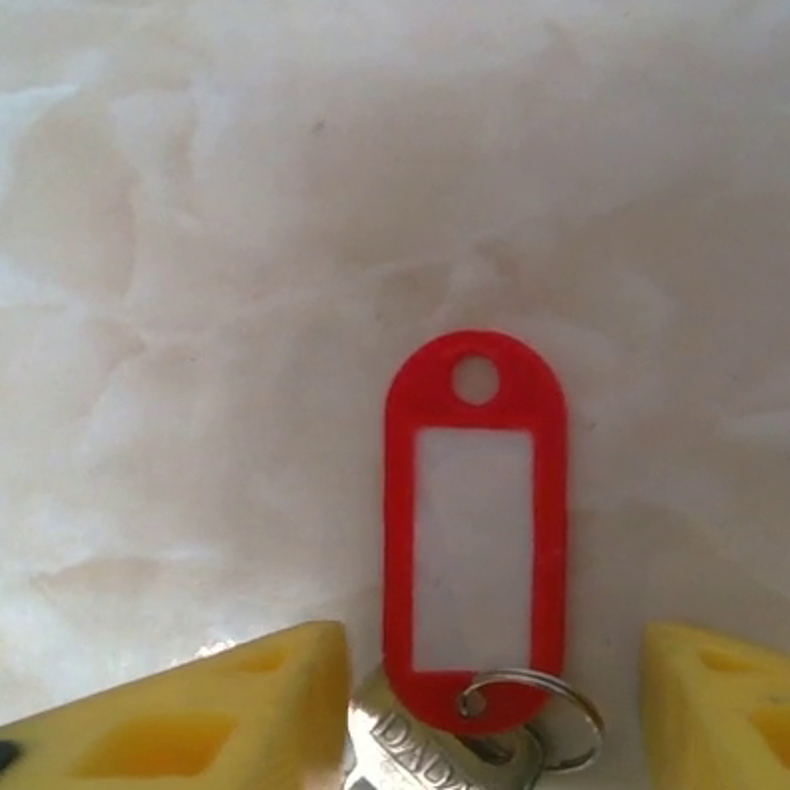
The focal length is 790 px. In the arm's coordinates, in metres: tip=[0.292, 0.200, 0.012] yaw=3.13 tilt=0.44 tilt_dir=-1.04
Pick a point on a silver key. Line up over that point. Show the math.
Silver key: pixel (412, 779)
Where the gripper would land: (499, 652)
Error right in the image ≈ -0.012 m
Error up in the image ≈ -0.018 m
Image right, in the arm's axes = (cos(yaw), sin(yaw)) = (cos(3.13), sin(3.13)) = (-1.000, 0.012)
Image up, in the arm's axes = (-sin(yaw), cos(yaw)) = (-0.012, -1.000)
Move = error right × image right + error up × image up = -0.012 × (-1.000, 0.012) + (-0.018) × (-0.012, -1.000) = (0.012, 0.018) m
New position = tip + move = (0.292, 0.200) + (0.012, 0.018) = (0.304, 0.218) m
Length of the move = √(0.012² + 0.018²) = 0.022 m
Already lined up (within 0.02 m)? 0.022 ≥ 0.02, so no
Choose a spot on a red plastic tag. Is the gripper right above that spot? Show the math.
Red plastic tag: pixel (526, 404)
Where the gripper would land: (499, 652)
Error right in the image ≈ 0.004 m
Error up in the image ≈ 0.031 m
Image right, in the arm's axes = (cos(yaw), sin(yaw)) = (cos(3.13), sin(3.13)) = (-1.000, 0.012)
Image up, in the arm's axes = (-sin(yaw), cos(yaw)) = (-0.012, -1.000)
Move = error right × image right + error up × image up = 0.004 × (-1.000, 0.012) + 0.031 × (-0.012, -1.000) = (-0.004, -0.031) m
New position = tip + move = (0.292, 0.200) + (-0.004, -0.031) = (0.288, 0.169) m
Length of the move = √((-0.004)² + (-0.031)²) = 0.031 m
Lined up (within 0.02 m)? 0.031 ≥ 0.02, so no
